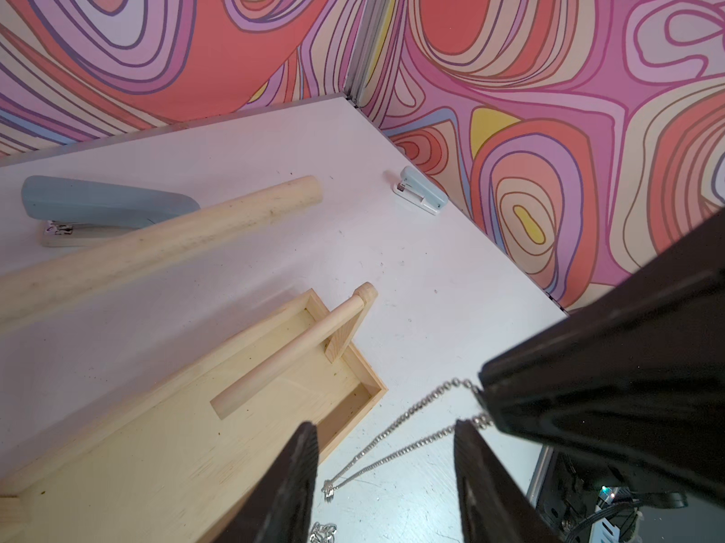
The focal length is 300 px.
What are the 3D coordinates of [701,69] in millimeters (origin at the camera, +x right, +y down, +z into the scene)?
(452, -254, 368)

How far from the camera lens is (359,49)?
2.297 ft

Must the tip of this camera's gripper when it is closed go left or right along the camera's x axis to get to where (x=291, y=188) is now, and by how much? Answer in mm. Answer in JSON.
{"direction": "left", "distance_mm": 48}

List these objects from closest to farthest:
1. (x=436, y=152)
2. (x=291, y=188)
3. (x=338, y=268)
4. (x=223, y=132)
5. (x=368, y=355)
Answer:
(x=291, y=188)
(x=368, y=355)
(x=338, y=268)
(x=223, y=132)
(x=436, y=152)

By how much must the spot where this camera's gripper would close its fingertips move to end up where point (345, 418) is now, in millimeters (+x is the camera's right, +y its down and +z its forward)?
(-25, 111, 263)

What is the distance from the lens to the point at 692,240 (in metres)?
0.062

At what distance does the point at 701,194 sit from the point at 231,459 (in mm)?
705

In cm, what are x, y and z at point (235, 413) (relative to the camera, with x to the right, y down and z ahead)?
(-13.0, 13.8, 33.0)

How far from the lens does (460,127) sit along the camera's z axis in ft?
2.077

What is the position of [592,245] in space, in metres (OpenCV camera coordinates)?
(0.444, -0.048, 0.554)

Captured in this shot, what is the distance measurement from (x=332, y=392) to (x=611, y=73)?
59.2 centimetres

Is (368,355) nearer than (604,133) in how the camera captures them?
Yes

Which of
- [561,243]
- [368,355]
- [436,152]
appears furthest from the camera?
[436,152]

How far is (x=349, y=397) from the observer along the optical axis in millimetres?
371

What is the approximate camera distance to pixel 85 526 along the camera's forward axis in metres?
0.261

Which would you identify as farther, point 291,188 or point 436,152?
point 436,152

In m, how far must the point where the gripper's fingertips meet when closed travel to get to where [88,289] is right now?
0.122

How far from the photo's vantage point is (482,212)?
2.238 ft

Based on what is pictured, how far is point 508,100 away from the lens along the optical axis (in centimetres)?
54.5

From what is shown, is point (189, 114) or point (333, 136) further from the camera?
point (333, 136)

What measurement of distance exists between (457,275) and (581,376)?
1.598ft

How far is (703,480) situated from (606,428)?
0.062 ft

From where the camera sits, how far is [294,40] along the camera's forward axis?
0.583m

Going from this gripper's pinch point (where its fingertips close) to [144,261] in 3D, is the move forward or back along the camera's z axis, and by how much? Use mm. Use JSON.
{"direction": "forward", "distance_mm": 39}

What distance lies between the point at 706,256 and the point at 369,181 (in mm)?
561

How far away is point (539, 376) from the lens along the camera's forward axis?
7.6 centimetres

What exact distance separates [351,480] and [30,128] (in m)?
0.564
